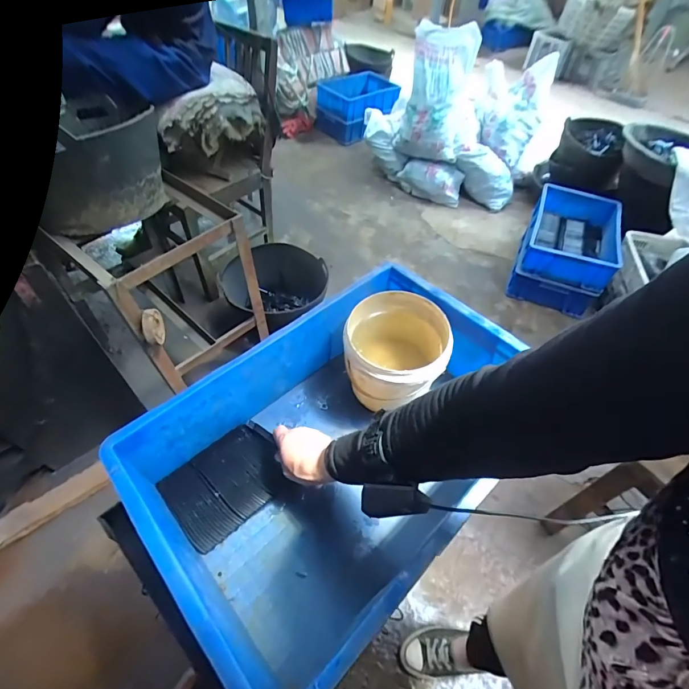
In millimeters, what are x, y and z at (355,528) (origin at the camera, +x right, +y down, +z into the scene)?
(15, 259, 545)

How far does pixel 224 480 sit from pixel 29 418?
2.593 feet

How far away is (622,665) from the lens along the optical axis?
18.4 centimetres

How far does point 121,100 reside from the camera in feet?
3.580

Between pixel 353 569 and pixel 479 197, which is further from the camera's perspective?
pixel 479 197

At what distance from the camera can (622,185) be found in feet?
6.596

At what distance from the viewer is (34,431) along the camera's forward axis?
1056 millimetres

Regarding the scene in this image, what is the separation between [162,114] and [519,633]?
5.305 ft

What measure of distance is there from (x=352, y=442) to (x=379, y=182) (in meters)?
2.270

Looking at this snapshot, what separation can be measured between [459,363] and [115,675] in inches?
43.34

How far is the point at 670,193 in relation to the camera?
1754mm

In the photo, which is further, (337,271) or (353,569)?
(337,271)

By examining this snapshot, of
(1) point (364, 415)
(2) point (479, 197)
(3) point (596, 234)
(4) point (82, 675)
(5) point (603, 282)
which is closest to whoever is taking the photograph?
(1) point (364, 415)

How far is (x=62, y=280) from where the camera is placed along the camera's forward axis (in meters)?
1.292

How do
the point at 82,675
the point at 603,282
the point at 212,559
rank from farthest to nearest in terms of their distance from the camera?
the point at 603,282, the point at 82,675, the point at 212,559

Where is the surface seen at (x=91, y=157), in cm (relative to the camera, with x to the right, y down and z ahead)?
(-53.4, -39.4, 81.6)

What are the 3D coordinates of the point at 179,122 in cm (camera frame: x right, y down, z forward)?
(-53.0, -71.4, 124.5)

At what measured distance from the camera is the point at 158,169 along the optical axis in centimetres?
98.9

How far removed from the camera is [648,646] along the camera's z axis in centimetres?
17.9

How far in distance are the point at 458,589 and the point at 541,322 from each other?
3.785 feet

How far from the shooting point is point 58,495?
3.658ft

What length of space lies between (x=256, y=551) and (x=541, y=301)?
170.1cm
